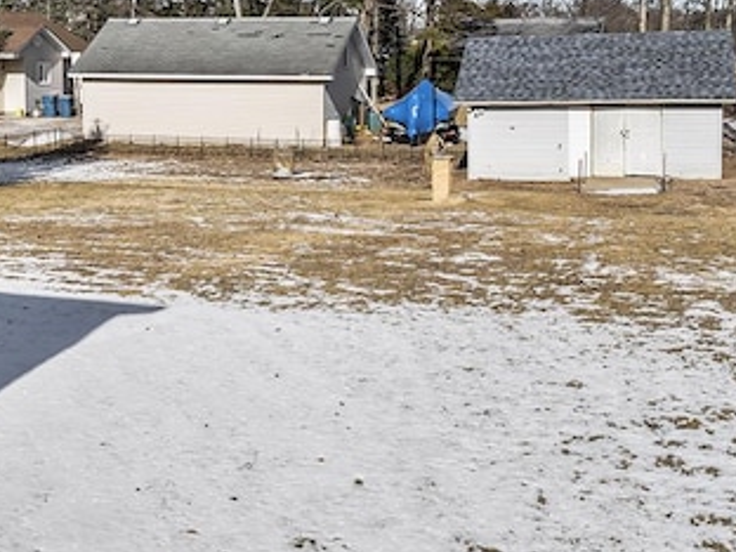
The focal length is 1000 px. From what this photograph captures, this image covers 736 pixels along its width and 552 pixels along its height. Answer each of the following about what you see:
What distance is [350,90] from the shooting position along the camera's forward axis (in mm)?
39604

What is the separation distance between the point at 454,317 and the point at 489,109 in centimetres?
1605

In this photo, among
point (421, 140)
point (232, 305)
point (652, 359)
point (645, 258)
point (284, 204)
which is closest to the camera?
point (652, 359)

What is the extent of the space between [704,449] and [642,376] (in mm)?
1932

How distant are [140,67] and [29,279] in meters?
24.4

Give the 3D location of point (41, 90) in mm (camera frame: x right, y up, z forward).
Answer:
(-17461, 9901, 51428)

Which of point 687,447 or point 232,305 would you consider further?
point 232,305

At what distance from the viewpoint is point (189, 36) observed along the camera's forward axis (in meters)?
38.9

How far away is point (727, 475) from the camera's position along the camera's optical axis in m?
7.80

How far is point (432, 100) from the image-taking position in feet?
120

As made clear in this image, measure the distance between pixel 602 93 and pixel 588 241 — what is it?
1021 cm

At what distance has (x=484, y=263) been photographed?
632 inches

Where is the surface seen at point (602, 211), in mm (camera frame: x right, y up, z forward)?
(5019, 1429, 22067)

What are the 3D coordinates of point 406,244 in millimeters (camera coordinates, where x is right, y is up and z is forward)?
(664, 577, 17730)

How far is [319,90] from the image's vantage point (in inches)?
1402

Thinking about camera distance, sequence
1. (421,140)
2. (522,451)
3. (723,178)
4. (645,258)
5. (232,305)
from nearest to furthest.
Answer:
(522,451) < (232,305) < (645,258) < (723,178) < (421,140)

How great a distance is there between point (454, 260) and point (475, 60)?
14.1 m

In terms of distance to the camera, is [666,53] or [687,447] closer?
[687,447]

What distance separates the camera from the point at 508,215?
21.4 m

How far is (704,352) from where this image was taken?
1105 cm

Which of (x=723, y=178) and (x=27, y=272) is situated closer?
(x=27, y=272)

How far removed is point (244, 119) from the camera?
36.3 meters

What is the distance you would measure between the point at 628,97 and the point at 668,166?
212cm
